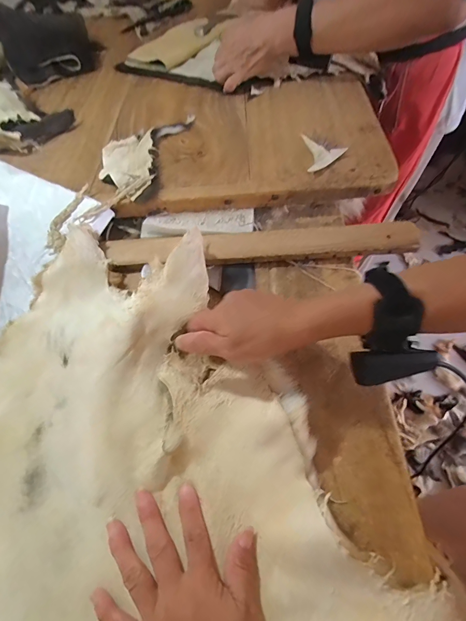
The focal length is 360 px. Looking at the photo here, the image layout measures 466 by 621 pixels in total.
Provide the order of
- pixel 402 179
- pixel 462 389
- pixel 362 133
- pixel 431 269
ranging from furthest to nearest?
pixel 462 389, pixel 402 179, pixel 362 133, pixel 431 269

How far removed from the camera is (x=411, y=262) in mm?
1517

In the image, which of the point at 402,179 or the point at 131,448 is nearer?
the point at 131,448

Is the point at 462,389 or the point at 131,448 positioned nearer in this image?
the point at 131,448

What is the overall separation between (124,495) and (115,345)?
5.30 inches

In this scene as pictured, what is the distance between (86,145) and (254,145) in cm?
26.8

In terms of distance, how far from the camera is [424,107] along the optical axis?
0.714 metres

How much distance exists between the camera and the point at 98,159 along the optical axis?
542mm

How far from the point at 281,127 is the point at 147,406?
46.6cm

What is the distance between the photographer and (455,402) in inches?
47.53

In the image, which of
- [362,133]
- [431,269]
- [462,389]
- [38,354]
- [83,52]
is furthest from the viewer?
[462,389]

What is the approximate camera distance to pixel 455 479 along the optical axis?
1084mm

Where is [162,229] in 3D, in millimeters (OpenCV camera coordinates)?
(-92, -106, 468)

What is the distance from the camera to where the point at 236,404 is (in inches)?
13.42

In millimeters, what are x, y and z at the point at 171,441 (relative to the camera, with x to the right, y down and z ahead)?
(-54, 115, 313)

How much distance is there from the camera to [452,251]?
1567mm

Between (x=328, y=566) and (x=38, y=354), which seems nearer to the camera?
(x=328, y=566)

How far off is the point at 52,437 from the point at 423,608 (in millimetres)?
327

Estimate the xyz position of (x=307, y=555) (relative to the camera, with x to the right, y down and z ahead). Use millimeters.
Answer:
(57, 186, 271)

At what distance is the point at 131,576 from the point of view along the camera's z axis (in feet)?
0.872

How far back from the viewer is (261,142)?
21.48 inches

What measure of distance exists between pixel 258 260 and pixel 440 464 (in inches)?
41.65

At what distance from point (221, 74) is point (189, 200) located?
297 mm
